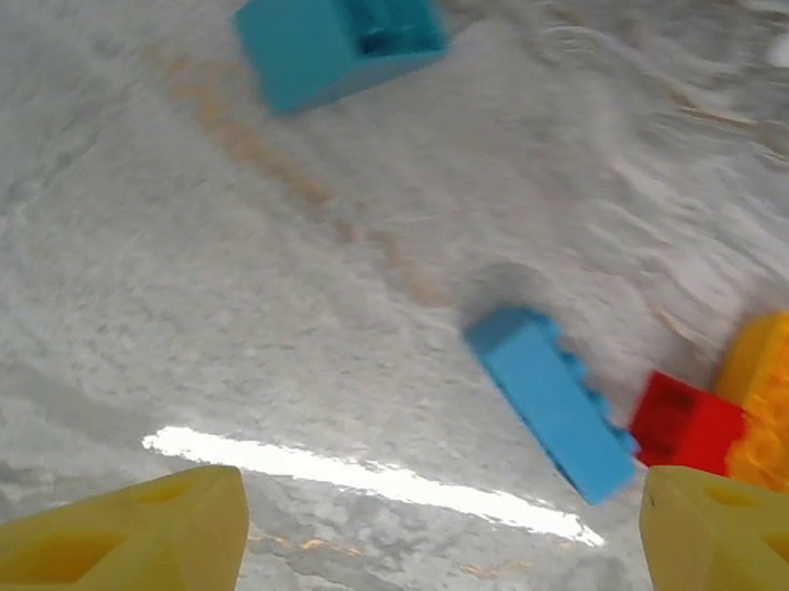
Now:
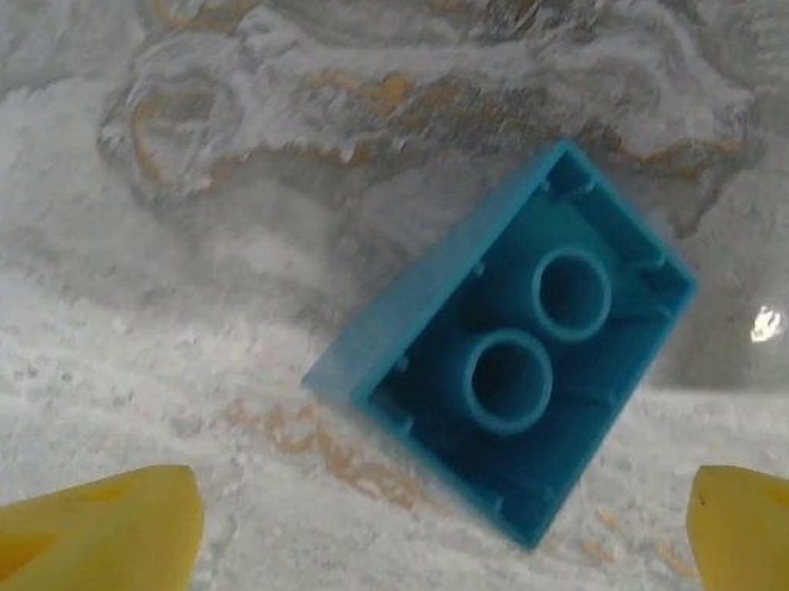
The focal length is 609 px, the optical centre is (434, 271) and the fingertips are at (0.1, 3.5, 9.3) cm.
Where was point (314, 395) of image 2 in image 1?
[216, 55]
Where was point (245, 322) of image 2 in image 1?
out of view
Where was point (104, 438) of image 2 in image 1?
[29, 34]
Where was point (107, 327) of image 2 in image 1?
out of view
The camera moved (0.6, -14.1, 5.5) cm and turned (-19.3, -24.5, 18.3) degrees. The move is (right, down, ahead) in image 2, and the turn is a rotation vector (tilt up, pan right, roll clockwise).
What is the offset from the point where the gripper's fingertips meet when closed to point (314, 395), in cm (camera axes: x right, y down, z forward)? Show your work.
In image 1: (216, 55)
Lens distortion: small
Without the rotation = (216, 55) rotated by (19.3, 24.5, -18.3) degrees = (374, -133)
Shift in y = -133 - 395 = -528 px
Pixels from centre = -133 - 271 = -404 px
Depth = (focal length * move down - pixels from centre * move ahead) / shift = (609 * (-14.1) - (-404) * 5.5) / (-528) = (-8586.9 - (-2222)) / (-528) = -6364.9 / (-528) = 12.1 cm
Right of the camera = (x - centre x) * depth / focal length = (314 - 434) * 12.1 / 609 = -2.4 cm
Down from the camera = (y - centre y) * depth / focal length = (395 - 271) * 12.1 / 609 = 2.5 cm
Offset = (right, down, depth) - fingertips = (-2.4, 2.5, 12.1) - (0.1, 3.5, 9.3) = (-2.5, -1.0, 2.8) cm
Is that point where the fingertips would close? no
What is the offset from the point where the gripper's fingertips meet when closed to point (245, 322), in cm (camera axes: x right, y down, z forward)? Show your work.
In image 1: out of view, so can't triangulate
Estimated depth: about 11.6 cm
Right of the camera = (x - centre x) * depth / focal length = (245 - 434) * 11.6 / 609 = -3.6 cm
Down from the camera = (y - centre y) * depth / focal length = (322 - 271) * 11.6 / 609 = 1.0 cm
Offset = (right, down, depth) - fingertips = (-3.6, 1.0, 11.6) - (0.1, 3.5, 9.3) = (-3.7, -2.5, 2.3) cm
Is that point where the fingertips would close? no
